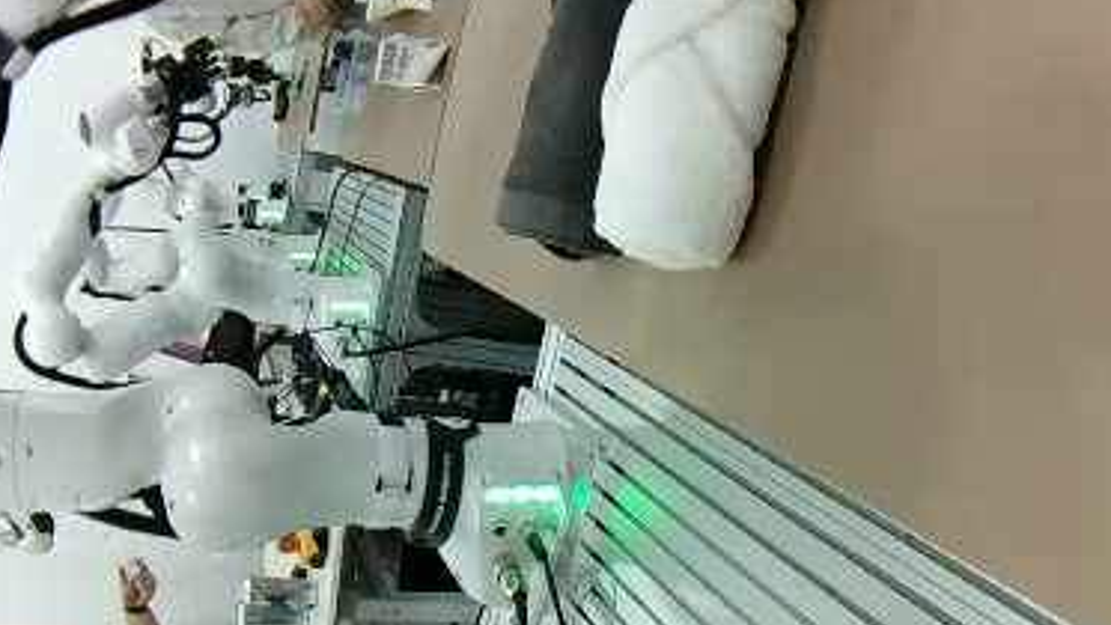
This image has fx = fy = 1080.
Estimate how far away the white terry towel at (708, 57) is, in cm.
55.0
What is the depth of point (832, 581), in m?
0.707
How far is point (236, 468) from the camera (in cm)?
88.2
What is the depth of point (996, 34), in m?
0.403
